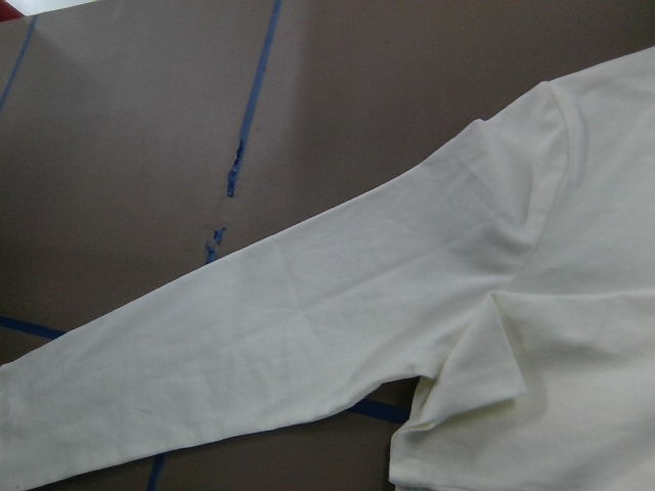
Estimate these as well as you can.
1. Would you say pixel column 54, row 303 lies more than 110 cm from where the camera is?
No
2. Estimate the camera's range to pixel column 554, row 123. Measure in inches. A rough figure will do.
Somewhere near 12 in.
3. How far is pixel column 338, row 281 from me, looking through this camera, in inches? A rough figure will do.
Close to 14 in.
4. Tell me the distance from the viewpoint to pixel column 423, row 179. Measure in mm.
Maybe 340 mm.
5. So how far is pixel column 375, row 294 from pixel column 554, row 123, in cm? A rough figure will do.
About 17 cm.
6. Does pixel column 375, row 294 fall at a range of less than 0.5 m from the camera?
Yes
